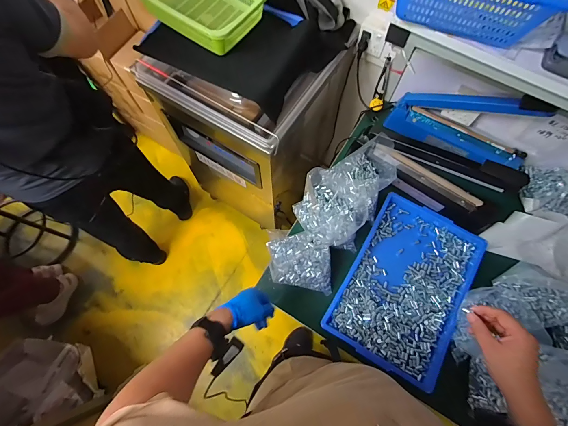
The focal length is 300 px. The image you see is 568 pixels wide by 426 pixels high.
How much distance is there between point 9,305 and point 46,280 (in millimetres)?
148

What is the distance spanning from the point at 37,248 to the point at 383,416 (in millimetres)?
1843

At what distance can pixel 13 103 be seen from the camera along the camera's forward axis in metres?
0.586

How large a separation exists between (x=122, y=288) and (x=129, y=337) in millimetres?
239

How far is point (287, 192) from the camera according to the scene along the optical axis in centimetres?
140.8

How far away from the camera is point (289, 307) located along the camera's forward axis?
774 millimetres

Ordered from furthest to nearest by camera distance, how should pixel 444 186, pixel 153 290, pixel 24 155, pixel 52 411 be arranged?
pixel 153 290, pixel 52 411, pixel 444 186, pixel 24 155

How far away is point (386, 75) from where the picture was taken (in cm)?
89.4

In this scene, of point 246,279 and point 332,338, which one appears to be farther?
point 246,279

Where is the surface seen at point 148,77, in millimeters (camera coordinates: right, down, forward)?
(-386, -388, 845)

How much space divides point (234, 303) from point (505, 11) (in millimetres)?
638

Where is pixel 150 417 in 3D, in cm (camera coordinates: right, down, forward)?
(-14.7, 22.5, 32.5)

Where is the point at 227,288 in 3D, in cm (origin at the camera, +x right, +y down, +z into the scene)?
(-28.7, 38.2, 149.6)

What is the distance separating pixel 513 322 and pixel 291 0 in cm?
89.8

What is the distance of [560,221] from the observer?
72.8cm

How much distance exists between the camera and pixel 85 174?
2.703 ft

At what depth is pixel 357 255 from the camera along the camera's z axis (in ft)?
2.661

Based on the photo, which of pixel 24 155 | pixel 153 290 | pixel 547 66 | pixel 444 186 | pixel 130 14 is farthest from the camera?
pixel 153 290

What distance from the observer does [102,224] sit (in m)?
1.146

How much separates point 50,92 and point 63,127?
0.267 feet

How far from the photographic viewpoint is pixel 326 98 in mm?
1124

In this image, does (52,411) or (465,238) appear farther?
(52,411)

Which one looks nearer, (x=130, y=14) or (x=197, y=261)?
(x=130, y=14)
